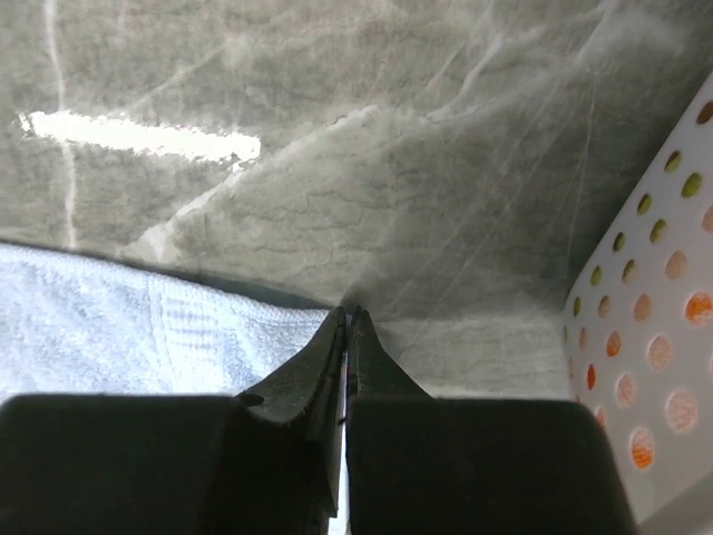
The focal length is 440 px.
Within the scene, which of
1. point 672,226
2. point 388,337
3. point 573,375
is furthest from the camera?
point 388,337

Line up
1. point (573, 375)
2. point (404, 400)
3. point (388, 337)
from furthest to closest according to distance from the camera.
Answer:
point (388, 337)
point (573, 375)
point (404, 400)

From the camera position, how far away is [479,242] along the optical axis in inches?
5.29

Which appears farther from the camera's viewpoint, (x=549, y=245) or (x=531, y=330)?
(x=531, y=330)

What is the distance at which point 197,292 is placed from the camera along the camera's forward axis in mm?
147

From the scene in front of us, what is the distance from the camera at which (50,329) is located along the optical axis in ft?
0.521

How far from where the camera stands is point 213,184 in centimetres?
12.5

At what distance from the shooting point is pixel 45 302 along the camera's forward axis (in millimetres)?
152

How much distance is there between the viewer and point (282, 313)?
0.496ft

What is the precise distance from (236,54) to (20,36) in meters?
0.052

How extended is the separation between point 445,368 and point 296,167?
0.096 m

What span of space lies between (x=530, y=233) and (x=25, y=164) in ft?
0.487

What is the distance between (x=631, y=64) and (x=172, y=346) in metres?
0.166

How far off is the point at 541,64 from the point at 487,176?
0.030 meters

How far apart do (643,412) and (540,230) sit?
62 millimetres

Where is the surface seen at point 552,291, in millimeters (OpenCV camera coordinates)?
(62, 9, 145)

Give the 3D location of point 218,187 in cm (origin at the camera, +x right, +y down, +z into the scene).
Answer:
(-4.2, -2.2, 12.6)

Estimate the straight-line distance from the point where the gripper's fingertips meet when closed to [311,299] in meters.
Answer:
0.015

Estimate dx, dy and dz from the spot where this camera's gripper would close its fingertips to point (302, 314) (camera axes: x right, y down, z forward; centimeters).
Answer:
(-1.6, -0.1, 0.2)

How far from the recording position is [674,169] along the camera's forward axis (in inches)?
3.75

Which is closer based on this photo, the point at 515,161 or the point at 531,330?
the point at 515,161

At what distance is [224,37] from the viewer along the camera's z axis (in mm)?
103

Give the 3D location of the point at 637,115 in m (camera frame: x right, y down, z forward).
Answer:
(0.069, -0.038, 0.110)

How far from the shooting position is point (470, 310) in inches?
5.94

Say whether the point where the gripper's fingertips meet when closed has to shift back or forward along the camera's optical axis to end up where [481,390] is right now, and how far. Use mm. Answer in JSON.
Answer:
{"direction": "forward", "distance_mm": 27}

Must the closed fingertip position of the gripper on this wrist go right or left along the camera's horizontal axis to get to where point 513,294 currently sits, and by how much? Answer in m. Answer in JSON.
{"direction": "right", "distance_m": 0.055}

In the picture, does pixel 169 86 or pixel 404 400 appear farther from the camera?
pixel 169 86
